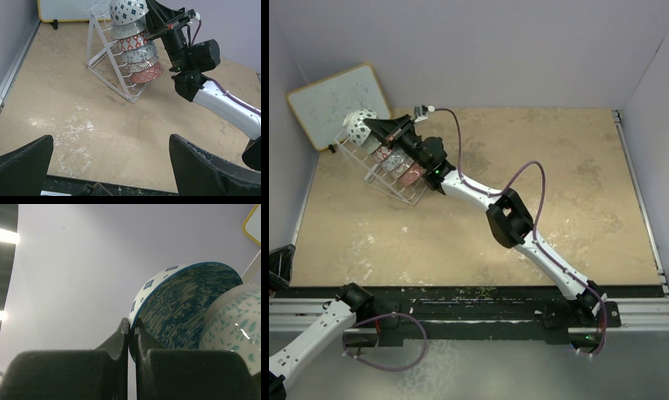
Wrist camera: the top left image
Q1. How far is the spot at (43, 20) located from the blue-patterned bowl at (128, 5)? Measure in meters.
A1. They're about 0.339 meters apart.

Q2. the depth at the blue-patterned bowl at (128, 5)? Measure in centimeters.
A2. Maybe 48.0 centimeters.

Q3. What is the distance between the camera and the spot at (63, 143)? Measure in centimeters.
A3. Estimated at 50.9 centimeters.

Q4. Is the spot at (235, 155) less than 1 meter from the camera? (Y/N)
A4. Y

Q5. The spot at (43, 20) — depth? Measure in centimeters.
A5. 65.5 centimeters from the camera.

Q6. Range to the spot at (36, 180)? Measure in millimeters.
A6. Looks like 116 millimeters.

